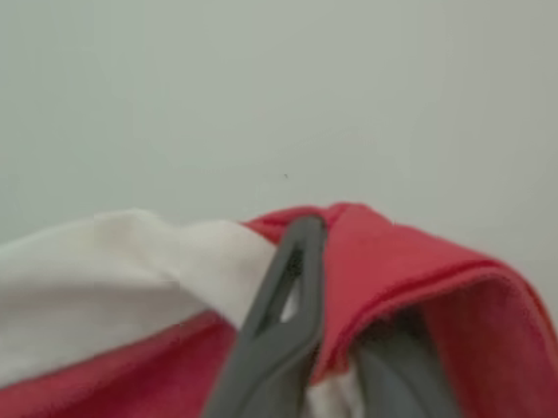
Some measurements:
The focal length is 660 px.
Checking: how far is the surface at (x=299, y=68) from my camera right now?
(A) 68 centimetres
(B) 45 centimetres
(A)

Checking: how far is the surface at (x=211, y=31) from my camera right now?
(A) 34 centimetres
(B) 71 centimetres
(C) 16 centimetres
(D) 8 centimetres
(B)

Checking: how far is the surface at (x=130, y=131) from my camera right now?
(A) 832 centimetres
(B) 80 centimetres
(C) 381 centimetres
(D) 174 centimetres
(B)

Checking: how far is the surface at (x=270, y=156) from my camera right now?
(A) 72 centimetres
(B) 147 centimetres
(A)

